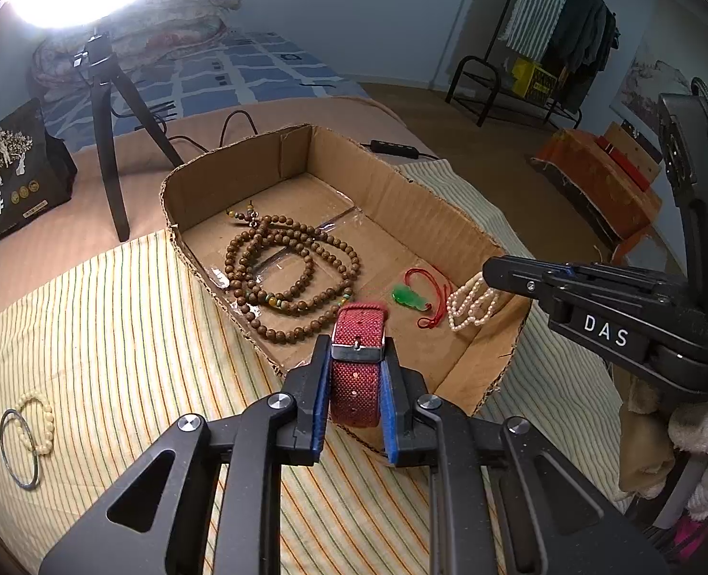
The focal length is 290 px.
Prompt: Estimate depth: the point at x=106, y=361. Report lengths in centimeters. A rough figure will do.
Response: 16 centimeters

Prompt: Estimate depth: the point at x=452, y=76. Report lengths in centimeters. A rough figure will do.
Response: 165 centimeters

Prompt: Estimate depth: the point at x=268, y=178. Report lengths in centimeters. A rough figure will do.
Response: 27 centimeters

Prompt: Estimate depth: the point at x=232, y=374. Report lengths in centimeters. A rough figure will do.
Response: 18 centimeters

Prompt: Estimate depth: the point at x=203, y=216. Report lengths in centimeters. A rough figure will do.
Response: 24 centimeters

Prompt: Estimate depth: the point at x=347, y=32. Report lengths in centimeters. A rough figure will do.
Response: 116 centimeters

